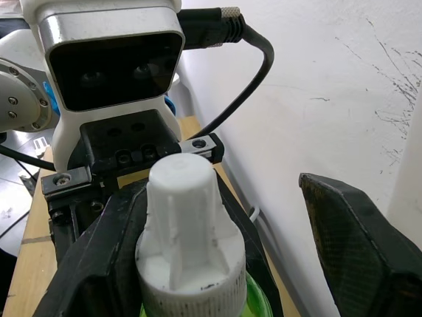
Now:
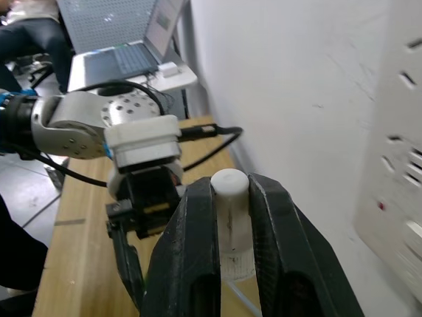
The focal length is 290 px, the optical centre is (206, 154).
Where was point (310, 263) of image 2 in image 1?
on the gripper
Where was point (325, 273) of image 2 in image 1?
on the gripper
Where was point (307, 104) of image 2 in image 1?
[309, 97]
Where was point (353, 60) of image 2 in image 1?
[372, 39]
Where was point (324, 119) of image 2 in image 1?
[331, 113]
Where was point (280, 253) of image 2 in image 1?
on the gripper
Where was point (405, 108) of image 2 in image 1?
out of view
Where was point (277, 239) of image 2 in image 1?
on the gripper
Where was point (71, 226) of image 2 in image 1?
[41, 244]
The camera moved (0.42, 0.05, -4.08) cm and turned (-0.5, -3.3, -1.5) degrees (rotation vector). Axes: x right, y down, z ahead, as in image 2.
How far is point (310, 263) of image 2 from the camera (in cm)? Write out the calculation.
In image 1: it moves with the camera, so can't triangulate
Estimated depth ≈ 6.3 cm
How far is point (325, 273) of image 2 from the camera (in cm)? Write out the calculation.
In image 1: it moves with the camera, so can't triangulate
Estimated depth ≈ 6.2 cm
